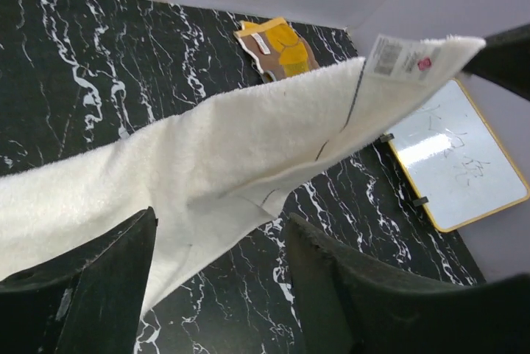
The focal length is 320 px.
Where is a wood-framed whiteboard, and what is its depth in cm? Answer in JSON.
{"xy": [461, 158], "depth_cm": 65.8}
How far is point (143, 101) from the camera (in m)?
0.45
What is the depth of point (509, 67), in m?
0.21
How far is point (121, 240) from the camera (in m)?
0.11
